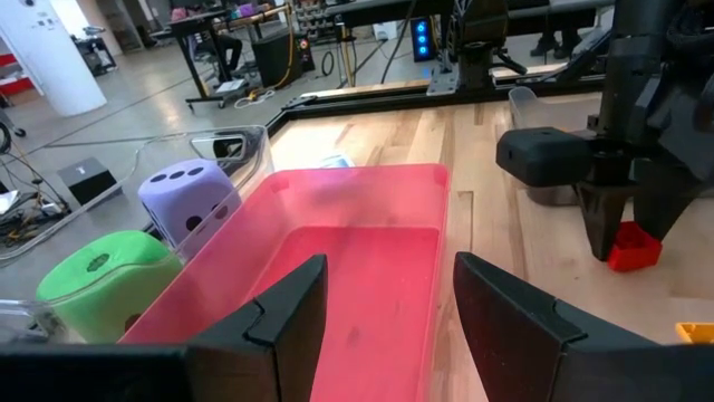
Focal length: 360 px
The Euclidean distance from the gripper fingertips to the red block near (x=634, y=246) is 0.245m.
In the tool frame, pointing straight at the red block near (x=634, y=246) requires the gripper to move down.
